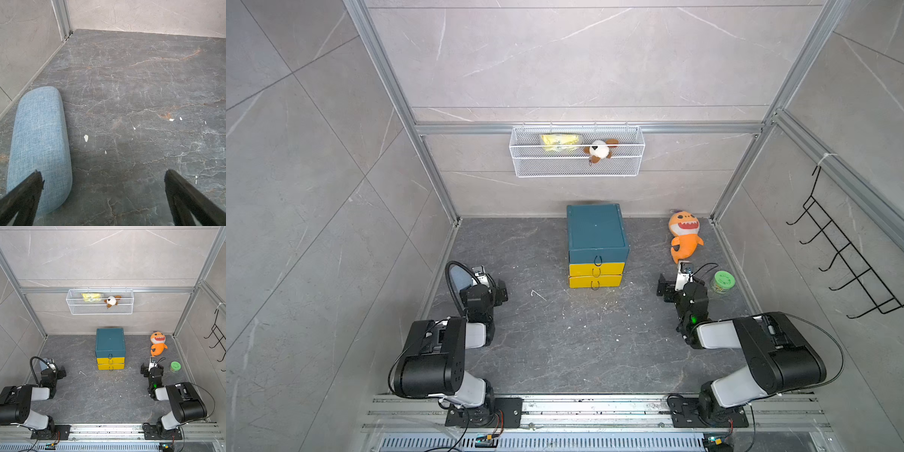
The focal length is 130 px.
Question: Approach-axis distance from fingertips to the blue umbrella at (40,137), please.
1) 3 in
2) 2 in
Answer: 2

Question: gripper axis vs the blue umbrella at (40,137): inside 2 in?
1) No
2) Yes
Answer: 1

